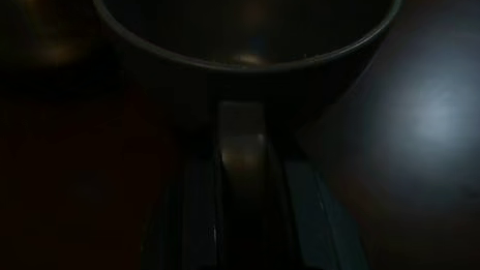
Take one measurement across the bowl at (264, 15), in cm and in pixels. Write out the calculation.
Actual size ~ 8.0 cm
Edge pixels: (104, 22), (397, 11)
Apparent size = sqrt((397 - 104)**2 + (22 - 11)**2) = 293 px
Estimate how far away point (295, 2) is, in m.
0.17
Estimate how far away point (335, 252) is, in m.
0.07
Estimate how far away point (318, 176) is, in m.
0.08
